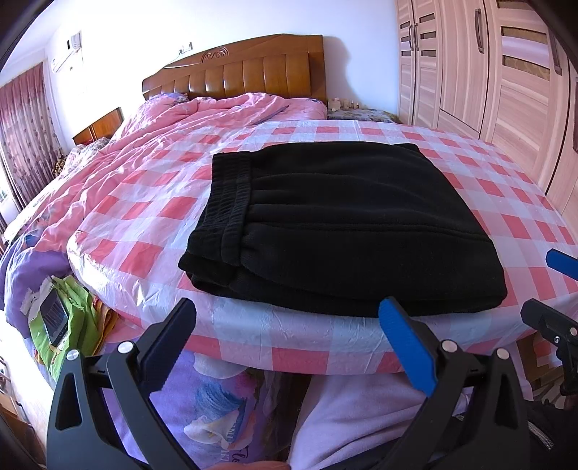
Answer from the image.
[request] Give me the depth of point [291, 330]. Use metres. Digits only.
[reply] 0.190
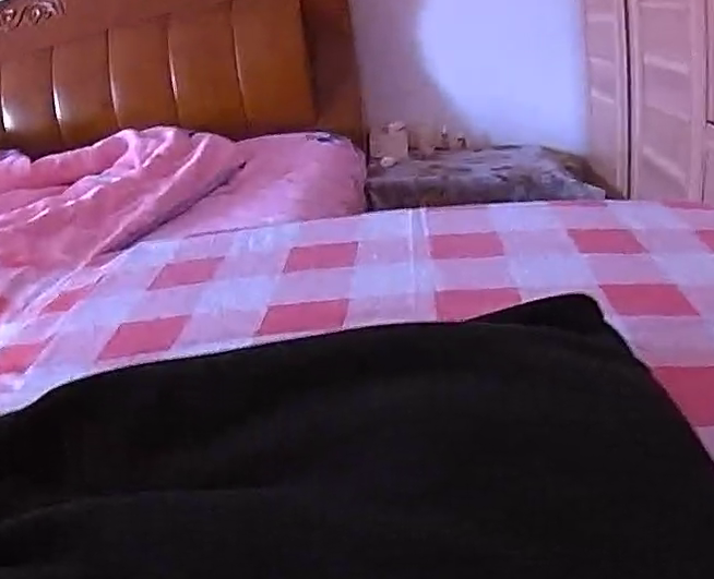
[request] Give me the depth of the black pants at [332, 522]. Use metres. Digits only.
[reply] 0.191
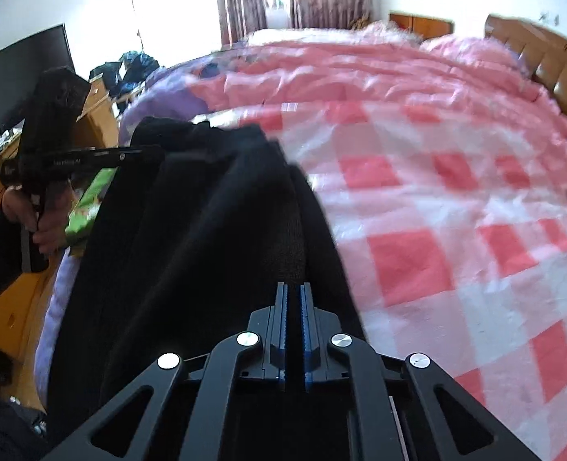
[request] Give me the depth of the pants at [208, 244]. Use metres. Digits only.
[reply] 0.152
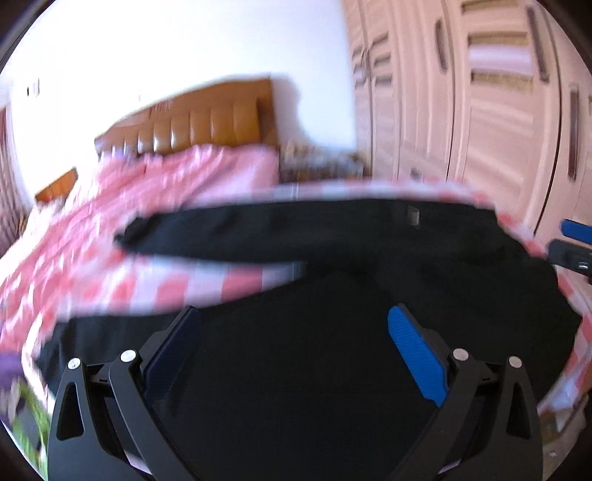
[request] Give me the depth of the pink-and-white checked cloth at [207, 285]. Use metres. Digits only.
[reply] 0.315
